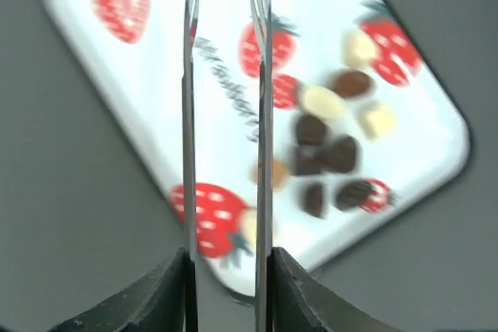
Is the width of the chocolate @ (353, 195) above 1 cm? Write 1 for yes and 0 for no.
1
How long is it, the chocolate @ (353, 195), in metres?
Somewhere around 0.034 m.
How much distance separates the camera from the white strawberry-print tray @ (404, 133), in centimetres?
It's 33.5 cm away.
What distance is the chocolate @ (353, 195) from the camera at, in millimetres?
Its depth is about 323 mm.
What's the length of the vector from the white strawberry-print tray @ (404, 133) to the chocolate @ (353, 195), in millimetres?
Straight line: 76 mm.
